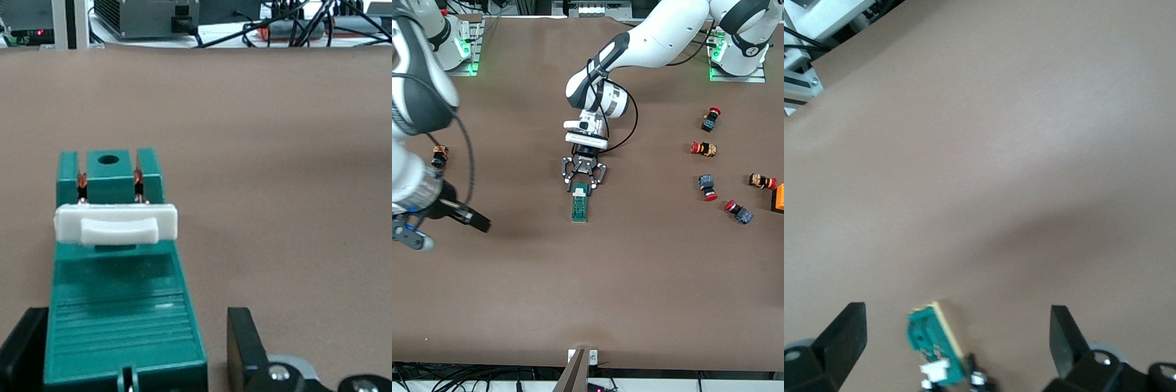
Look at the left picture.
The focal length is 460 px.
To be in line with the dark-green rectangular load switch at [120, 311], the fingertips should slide 0.3 centimetres left.
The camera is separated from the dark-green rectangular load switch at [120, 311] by 13.0 centimetres.
